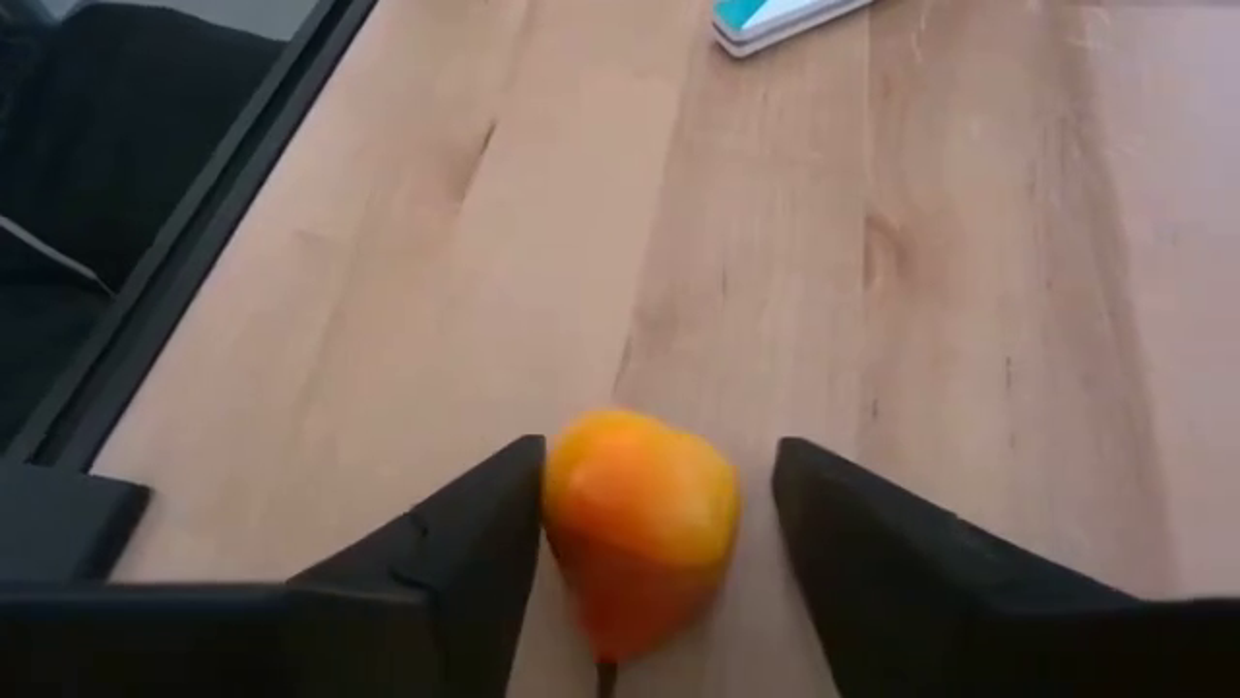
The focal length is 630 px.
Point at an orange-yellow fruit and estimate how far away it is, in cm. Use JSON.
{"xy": [640, 483], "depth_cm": 9.1}
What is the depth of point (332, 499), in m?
0.123
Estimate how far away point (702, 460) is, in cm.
9.6
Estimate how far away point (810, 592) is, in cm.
9.2
